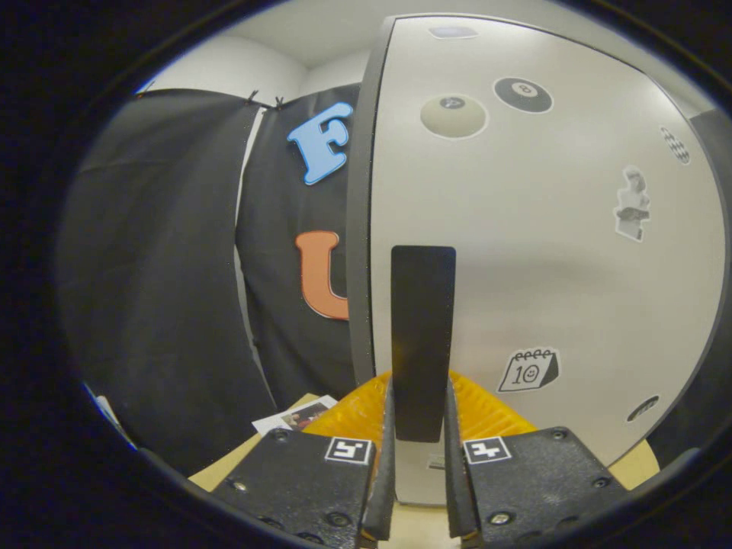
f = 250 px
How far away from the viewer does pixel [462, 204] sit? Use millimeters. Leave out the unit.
141
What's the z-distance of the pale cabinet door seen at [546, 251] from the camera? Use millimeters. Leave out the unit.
125
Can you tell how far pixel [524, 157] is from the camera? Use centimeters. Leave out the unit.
12.1
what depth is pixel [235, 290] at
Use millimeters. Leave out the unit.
971
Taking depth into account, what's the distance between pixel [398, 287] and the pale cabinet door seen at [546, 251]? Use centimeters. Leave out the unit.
9.7
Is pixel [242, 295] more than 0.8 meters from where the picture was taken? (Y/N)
Y
